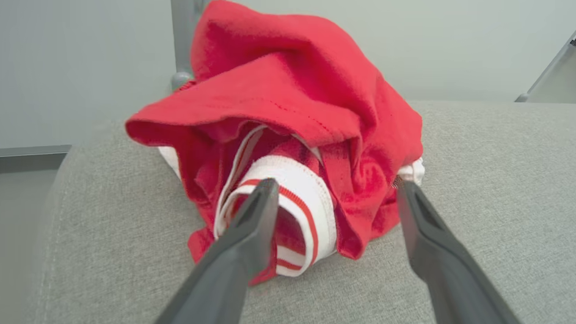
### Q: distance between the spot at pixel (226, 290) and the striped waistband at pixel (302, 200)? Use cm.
6cm

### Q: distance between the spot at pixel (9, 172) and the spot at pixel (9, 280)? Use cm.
25cm

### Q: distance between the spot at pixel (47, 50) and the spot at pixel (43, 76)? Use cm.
5cm

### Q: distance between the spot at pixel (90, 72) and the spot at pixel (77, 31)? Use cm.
7cm

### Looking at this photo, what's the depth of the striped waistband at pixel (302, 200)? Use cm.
13cm

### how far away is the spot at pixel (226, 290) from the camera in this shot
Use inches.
3in

